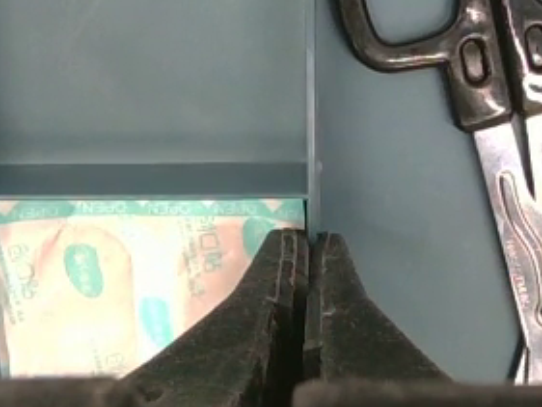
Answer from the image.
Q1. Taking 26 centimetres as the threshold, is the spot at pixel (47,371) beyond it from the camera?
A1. no

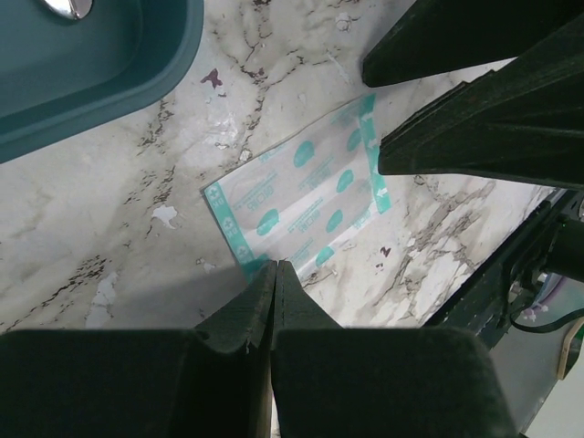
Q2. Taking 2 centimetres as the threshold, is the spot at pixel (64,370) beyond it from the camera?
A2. yes

